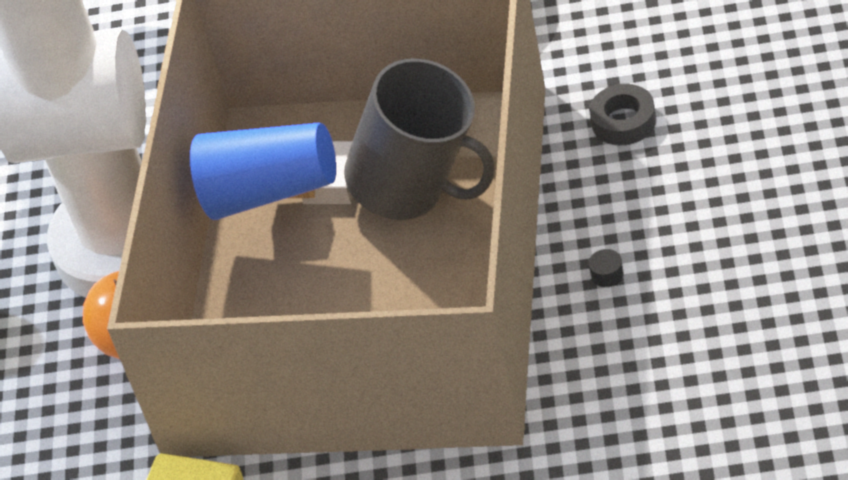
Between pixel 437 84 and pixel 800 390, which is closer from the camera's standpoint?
pixel 800 390

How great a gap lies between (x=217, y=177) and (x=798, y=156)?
0.50 metres

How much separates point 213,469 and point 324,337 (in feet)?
0.55

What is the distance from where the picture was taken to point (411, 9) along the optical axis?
2.10 metres

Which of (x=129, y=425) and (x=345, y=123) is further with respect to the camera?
(x=345, y=123)

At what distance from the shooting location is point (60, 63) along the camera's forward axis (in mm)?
1913

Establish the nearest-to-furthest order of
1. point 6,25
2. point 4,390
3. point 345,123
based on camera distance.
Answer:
point 6,25
point 4,390
point 345,123

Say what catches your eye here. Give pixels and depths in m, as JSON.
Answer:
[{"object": "cup", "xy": [260, 166], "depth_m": 2.001}]

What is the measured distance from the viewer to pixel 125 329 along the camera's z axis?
1840mm

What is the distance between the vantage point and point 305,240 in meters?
2.10

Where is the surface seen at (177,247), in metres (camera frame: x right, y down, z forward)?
(-0.208, 0.006, 2.025)

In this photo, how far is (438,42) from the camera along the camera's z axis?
2.13 m

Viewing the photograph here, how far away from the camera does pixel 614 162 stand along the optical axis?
2.10 metres

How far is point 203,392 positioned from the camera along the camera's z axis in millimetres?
1894

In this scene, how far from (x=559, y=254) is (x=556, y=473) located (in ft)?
0.75

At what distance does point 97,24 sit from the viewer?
2.33 metres

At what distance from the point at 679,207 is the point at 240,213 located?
0.39 meters

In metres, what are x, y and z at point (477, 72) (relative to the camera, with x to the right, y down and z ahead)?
(0.048, -0.151, 2.159)
